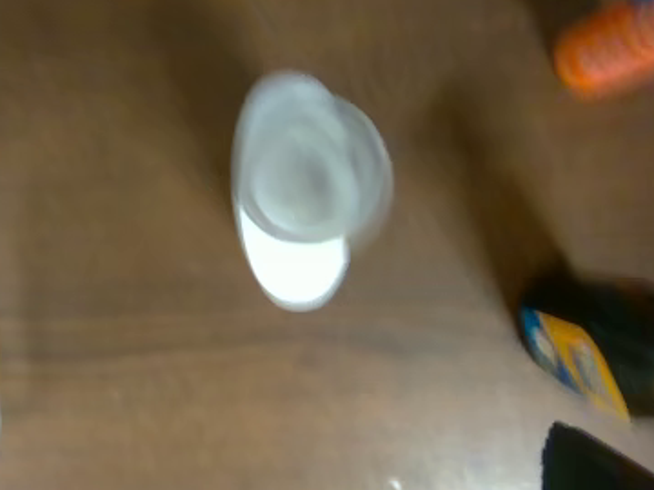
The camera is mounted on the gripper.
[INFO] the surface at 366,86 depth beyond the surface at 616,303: 1.8 inches
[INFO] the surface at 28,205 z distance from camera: 9.5 inches
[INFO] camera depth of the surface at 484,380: 10.6 inches
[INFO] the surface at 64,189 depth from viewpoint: 9.5 inches
